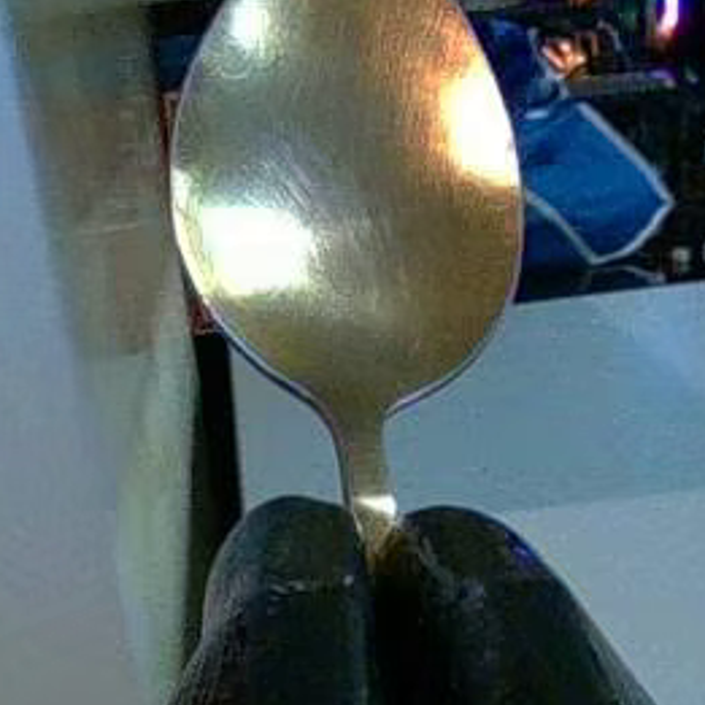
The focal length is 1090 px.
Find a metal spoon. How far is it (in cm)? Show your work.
Pixel: (347, 171)
Edge pixels: (214, 324), (508, 118)
Span in pixels = √((508 − 214)² + (324 − 118)²) = 359 px
Actual span ≈ 4.0 cm
Distance = focal length × actual span / span in pixels = 1090 × 4.0 / 359 = 12.1 cm
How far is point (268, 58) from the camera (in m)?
0.120
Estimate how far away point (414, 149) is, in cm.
12.1
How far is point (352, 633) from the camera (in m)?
0.073
